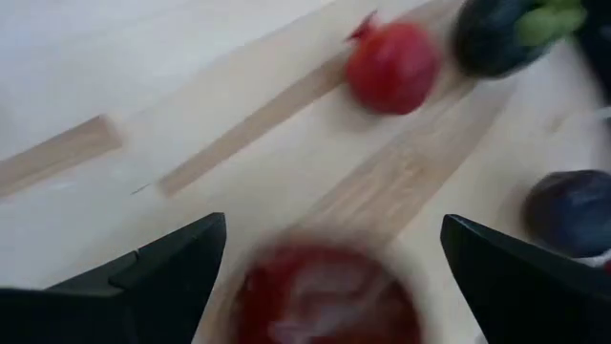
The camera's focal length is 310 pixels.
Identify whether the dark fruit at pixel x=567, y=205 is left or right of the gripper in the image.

Right.

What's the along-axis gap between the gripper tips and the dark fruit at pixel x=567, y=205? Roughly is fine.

~8cm.

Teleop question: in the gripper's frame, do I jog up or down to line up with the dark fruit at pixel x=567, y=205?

Down.

